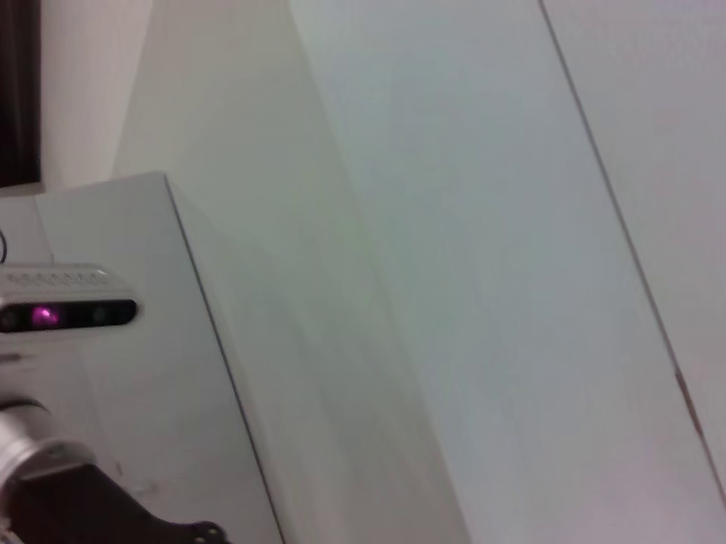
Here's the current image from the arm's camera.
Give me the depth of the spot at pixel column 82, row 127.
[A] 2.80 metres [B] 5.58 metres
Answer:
A
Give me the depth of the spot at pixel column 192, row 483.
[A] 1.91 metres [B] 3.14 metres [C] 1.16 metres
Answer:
A
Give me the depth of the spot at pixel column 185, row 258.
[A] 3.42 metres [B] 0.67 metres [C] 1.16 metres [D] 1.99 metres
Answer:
D
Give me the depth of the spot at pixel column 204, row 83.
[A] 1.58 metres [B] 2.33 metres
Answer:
A
